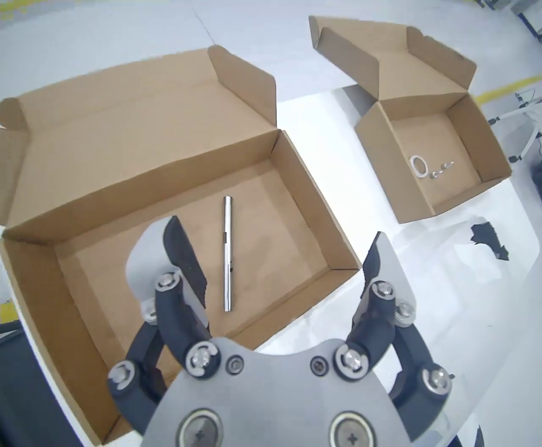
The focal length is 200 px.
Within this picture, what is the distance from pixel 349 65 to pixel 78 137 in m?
0.442

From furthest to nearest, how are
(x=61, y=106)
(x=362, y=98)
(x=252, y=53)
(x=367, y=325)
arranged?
(x=252, y=53) > (x=362, y=98) > (x=61, y=106) > (x=367, y=325)

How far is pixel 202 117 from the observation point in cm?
27.6

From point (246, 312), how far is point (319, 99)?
1.333ft

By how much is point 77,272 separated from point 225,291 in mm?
176

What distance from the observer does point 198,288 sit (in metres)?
0.102

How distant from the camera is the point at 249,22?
46.61 inches

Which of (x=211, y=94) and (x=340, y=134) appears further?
(x=340, y=134)

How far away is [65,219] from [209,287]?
17.6cm

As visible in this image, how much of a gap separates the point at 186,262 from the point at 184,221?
0.610 feet

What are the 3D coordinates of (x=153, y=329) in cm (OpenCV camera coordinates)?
(-4.9, 4.6, 8.7)

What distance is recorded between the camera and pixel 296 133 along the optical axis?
35.9 cm

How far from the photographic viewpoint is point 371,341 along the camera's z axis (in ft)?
0.219

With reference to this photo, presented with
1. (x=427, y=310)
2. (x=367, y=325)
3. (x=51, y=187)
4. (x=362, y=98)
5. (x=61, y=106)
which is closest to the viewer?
(x=367, y=325)

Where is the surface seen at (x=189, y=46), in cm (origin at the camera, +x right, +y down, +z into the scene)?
(-40.9, -95.0, 102.9)

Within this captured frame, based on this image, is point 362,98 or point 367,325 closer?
point 367,325

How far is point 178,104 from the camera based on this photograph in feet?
0.929

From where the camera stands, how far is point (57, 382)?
147 millimetres

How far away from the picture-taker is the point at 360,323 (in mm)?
76

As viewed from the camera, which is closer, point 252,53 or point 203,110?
point 203,110

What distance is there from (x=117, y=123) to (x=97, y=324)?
0.813ft

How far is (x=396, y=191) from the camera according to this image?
34.8 centimetres

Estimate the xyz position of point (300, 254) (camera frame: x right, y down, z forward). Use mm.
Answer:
(53, 45, 310)
